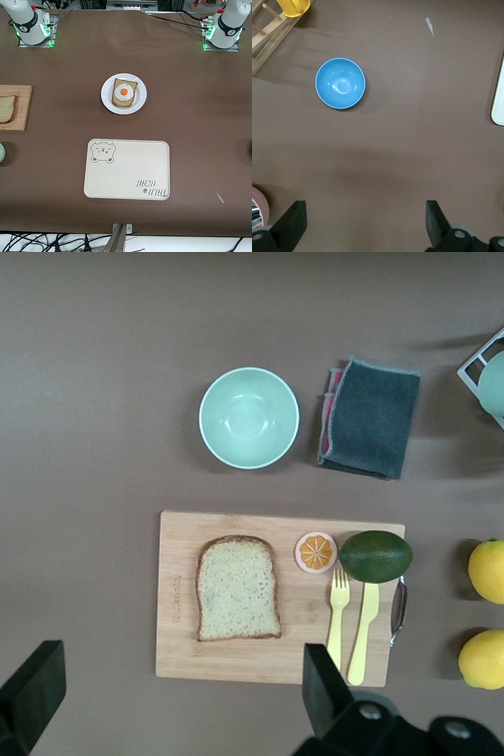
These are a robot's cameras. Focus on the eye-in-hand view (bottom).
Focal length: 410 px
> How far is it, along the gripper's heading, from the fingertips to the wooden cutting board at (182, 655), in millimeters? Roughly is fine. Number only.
389
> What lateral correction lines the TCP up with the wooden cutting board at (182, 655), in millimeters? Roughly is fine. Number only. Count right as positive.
-31
